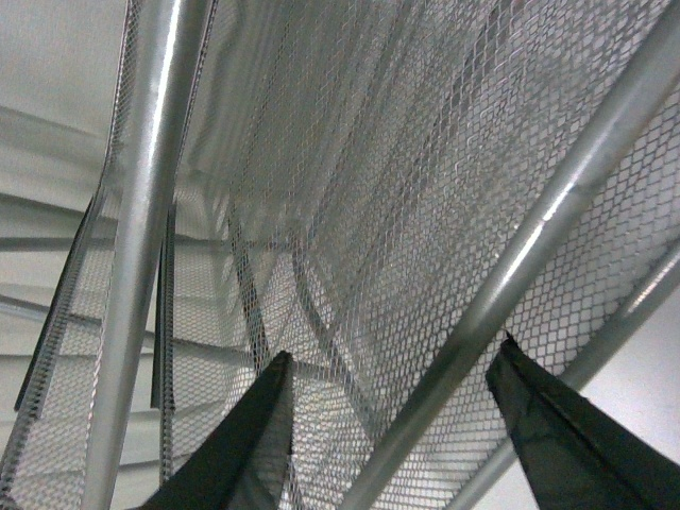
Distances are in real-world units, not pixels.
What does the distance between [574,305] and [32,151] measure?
17.26 inches

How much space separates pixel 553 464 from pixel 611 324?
0.124 ft

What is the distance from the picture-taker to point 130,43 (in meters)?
0.329

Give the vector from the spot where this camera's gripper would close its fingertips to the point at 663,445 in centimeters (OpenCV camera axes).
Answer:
(9.3, 3.5, 3.0)

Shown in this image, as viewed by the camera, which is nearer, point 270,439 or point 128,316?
point 270,439

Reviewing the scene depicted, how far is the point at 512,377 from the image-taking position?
0.288ft

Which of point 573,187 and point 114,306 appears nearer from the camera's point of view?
point 573,187

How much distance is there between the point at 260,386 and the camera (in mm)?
84

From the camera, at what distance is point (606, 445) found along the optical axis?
6.7 cm

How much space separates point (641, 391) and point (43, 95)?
0.452 metres

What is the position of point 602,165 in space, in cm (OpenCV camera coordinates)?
(4.8, -1.7, 7.7)

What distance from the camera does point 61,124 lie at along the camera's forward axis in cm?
37.1

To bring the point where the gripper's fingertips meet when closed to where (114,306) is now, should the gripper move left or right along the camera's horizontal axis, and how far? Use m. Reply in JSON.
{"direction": "left", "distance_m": 0.064}

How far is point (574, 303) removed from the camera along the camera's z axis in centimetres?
9.4

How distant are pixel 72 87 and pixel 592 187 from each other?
41.5 cm

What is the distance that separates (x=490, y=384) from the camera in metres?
0.099

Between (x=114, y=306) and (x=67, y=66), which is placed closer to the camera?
(x=114, y=306)

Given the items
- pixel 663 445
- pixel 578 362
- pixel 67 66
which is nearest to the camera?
pixel 578 362

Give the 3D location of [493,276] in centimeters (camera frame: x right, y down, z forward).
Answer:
(2.8, 0.3, 7.8)

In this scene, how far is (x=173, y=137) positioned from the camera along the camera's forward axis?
0.091 metres

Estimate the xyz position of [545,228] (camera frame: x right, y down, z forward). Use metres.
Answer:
(0.036, -0.006, 0.074)

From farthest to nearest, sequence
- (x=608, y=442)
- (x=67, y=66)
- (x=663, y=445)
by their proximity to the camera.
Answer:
(x=67, y=66), (x=663, y=445), (x=608, y=442)

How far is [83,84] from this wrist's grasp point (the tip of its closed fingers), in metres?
0.388

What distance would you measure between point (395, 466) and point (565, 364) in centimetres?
5.3

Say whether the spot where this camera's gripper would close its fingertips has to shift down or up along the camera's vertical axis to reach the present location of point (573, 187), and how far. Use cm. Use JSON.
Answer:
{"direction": "up", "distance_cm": 3.6}

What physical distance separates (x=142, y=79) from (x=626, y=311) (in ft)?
0.375

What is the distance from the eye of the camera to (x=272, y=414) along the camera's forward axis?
0.079 meters
